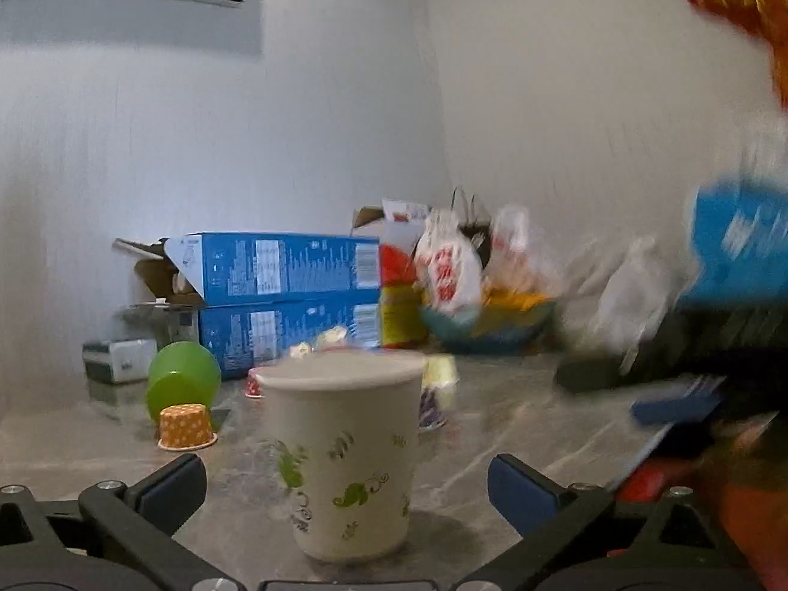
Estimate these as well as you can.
Operator: Determine if the white paper cup located at (349,457) sits right or left of the orange cupcake liner in the picture.
A. right
B. left
Robot: A. right
Operator: The green cup located at (182,376): which way does the white paper cup located at (349,457) have to move to get there, right or left?
A. right
B. left
Robot: B. left
Operator: Is the white paper cup located at (349,457) less than 1.2 inches wide?
A. No
B. Yes
Robot: A. No
Operator: Would a robot that picked up the white paper cup located at (349,457) and carried it to the orange cupcake liner need to move it farther from the camera or closer to the camera?
A. closer
B. farther
Robot: B. farther
Operator: So to get the white paper cup located at (349,457) to the green cup located at (182,376), are we moving it closer to the camera or farther from the camera?
A. closer
B. farther
Robot: B. farther
